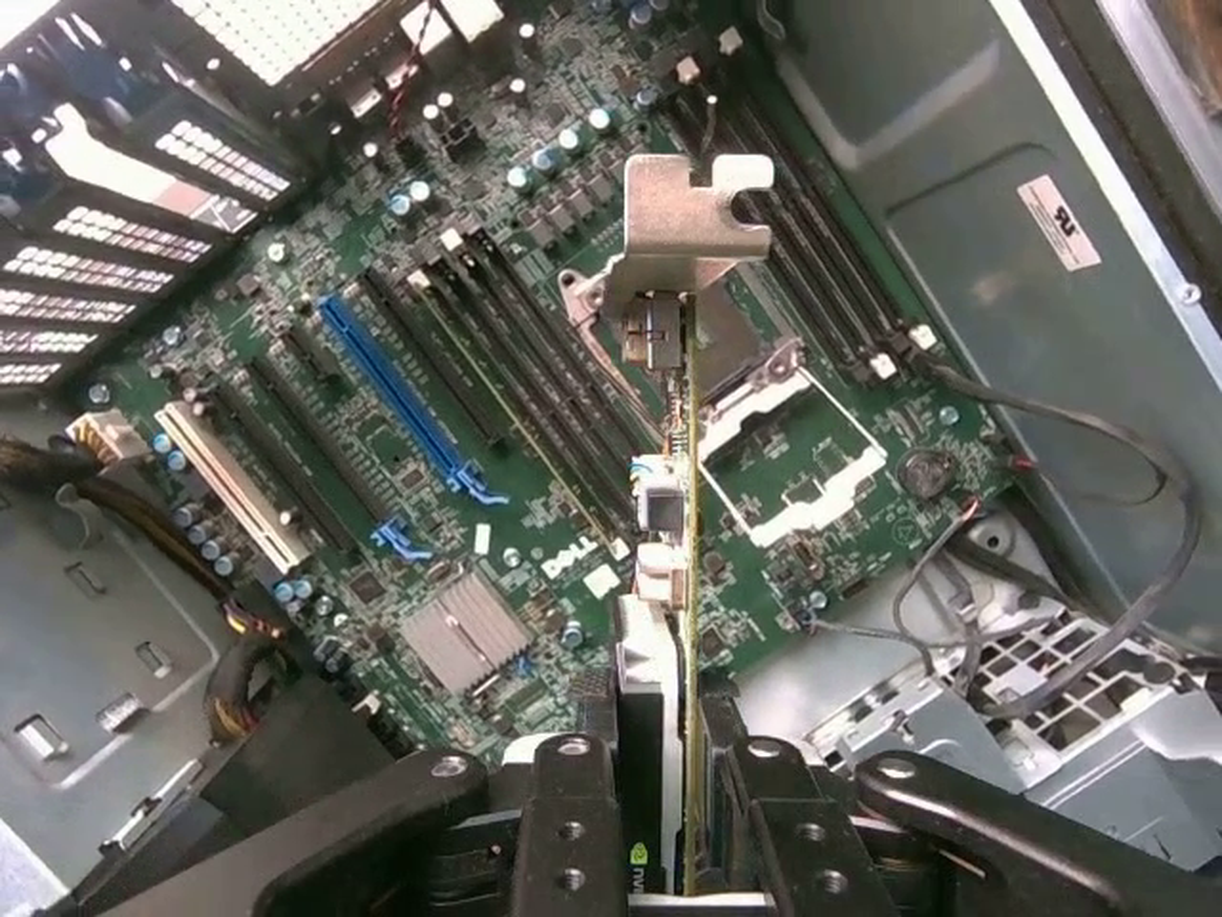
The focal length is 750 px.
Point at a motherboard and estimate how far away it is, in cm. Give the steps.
Position in the image: (392, 421)
Edge pixels: (356, 143), (767, 658)
Span in pixels = sqrt((767 - 356)^2 + (658 - 143)^2) = 659 px
Actual span ≈ 28.9 cm
Distance = focal length * actual span / span in pixels = 750 * 28.9 / 659 = 32.9 cm
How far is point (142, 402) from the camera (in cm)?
32.5
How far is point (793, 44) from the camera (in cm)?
29.4
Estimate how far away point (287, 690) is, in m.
0.299
